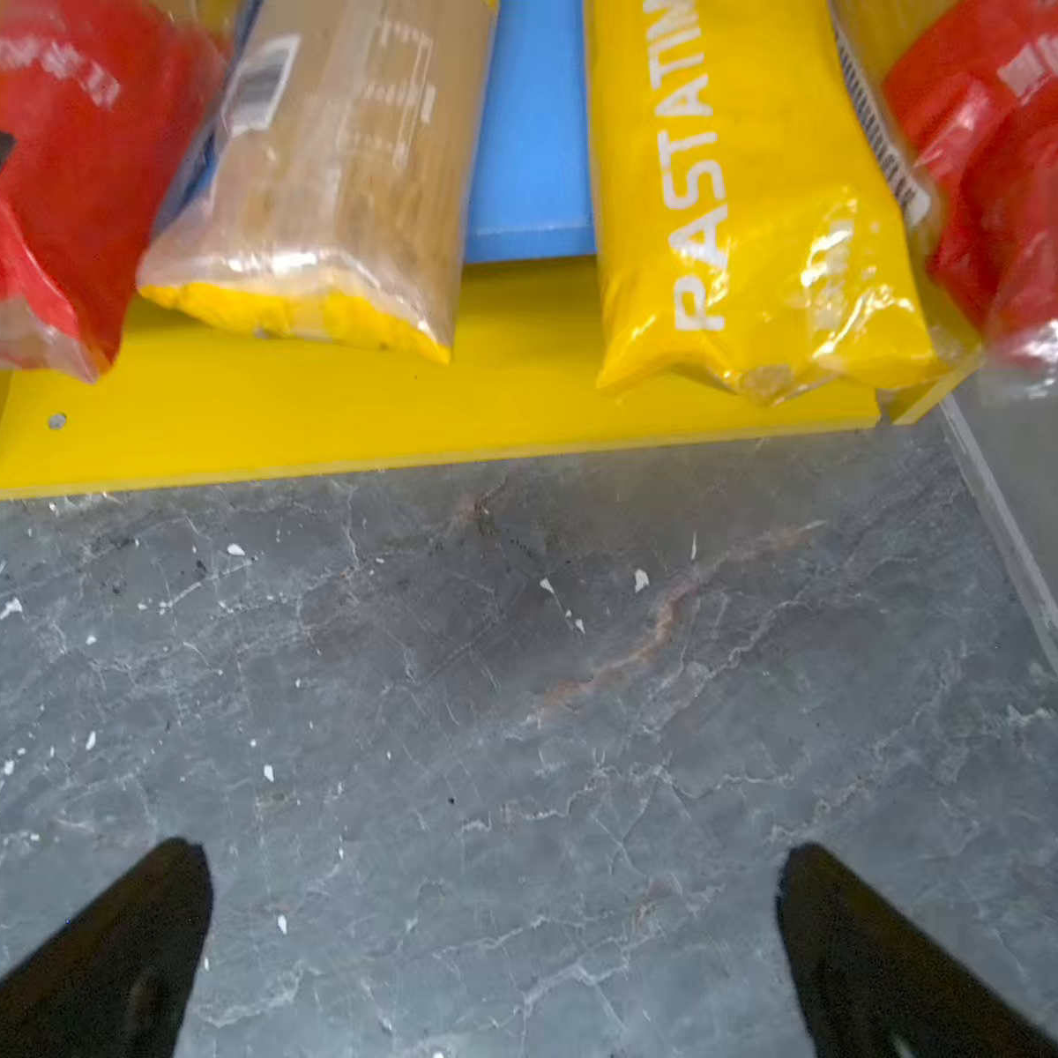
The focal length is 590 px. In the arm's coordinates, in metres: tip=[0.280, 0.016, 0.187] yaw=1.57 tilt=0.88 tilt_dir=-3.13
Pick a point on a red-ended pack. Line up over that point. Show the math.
Red-ended pack: pixel (63, 119)
Where the gripper would land: (493, 827)
Offset right in the picture ~ -0.101 m
Offset up in the picture ~ 0.151 m
Picture right, in the arm's axes = (cos(yaw), sin(yaw)) = (cos(1.57), sin(1.57)) = (0.001, 1.000)
Picture up, in the arm's axes = (-sin(yaw), cos(yaw)) = (-1.000, 0.001)
Move = offset right * picture right + offset up * picture up = -0.101 * (0.001, 1.000) + 0.151 * (-1.000, 0.001) = (-0.151, -0.101) m
Goal = tip + move = (0.280, 0.016) + (-0.151, -0.101) = (0.129, -0.085) m
Length of the move = sqrt((-0.151)**2 + (-0.101)**2) = 0.182 m
Lined up already (within 0.02 m)? 0.182 >= 0.02, so no
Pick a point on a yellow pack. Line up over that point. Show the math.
Yellow pack: pixel (756, 266)
Where the gripper would land: (493, 827)
Offset right in the picture ~ 0.068 m
Offset up in the picture ~ 0.124 m
Picture right, in the arm's axes = (cos(yaw), sin(yaw)) = (cos(1.57), sin(1.57)) = (0.001, 1.000)
Picture up, in the arm's axes = (-sin(yaw), cos(yaw)) = (-1.000, 0.001)
Move = offset right * picture right + offset up * picture up = 0.068 * (0.001, 1.000) + 0.124 * (-1.000, 0.001) = (-0.124, 0.068) m
Goal = tip + move = (0.280, 0.016) + (-0.124, 0.068) = (0.156, 0.084) m
Length of the move = sqrt((-0.124)**2 + 0.068**2) = 0.141 m
Lined up already (within 0.02 m)? 0.141 >= 0.02, so no
